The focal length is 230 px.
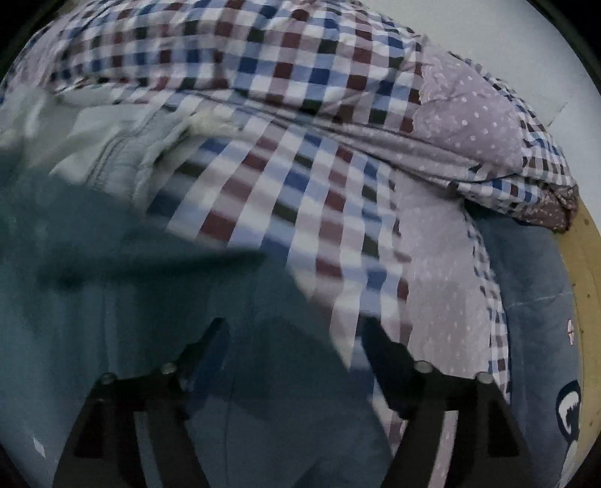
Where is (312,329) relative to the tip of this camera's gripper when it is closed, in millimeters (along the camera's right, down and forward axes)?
(9, 10, 23)

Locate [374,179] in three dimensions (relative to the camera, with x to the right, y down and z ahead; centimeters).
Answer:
(11.3, -11.9, 31.0)

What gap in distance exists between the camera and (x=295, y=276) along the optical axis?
0.19m

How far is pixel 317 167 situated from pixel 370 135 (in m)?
0.11

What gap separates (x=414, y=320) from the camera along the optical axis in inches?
8.57

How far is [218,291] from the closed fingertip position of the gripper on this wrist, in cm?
5.2

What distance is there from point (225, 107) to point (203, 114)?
0.04 metres

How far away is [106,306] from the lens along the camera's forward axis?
91 millimetres

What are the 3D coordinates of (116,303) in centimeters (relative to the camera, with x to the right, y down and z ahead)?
(-9.7, 2.3, 9.4)

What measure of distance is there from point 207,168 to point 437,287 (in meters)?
0.30

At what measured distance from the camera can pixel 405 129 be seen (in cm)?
26.9

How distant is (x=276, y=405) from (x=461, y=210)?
0.54 metres

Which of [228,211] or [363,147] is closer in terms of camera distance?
[228,211]

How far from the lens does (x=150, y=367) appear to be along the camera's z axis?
0.312 ft

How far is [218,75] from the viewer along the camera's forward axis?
0.742ft

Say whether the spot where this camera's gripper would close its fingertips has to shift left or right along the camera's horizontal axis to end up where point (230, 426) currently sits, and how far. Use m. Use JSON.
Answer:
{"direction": "left", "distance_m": 0.039}

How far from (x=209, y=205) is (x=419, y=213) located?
299 millimetres

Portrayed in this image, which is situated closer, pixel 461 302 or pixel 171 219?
pixel 171 219

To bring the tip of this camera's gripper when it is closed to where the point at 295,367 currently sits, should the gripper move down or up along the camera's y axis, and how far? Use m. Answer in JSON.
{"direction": "down", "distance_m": 0.030}

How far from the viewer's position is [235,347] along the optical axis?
125mm

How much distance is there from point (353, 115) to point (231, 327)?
0.981 feet

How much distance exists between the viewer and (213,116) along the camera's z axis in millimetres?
226

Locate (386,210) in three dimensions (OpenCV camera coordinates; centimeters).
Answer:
(11.9, -6.7, 28.5)

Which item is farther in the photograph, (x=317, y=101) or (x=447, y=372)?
(x=317, y=101)

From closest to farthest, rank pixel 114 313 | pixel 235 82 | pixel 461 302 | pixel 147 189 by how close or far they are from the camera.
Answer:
pixel 114 313
pixel 147 189
pixel 235 82
pixel 461 302

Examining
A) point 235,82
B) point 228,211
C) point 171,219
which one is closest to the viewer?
point 171,219

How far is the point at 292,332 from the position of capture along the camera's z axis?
0.472ft
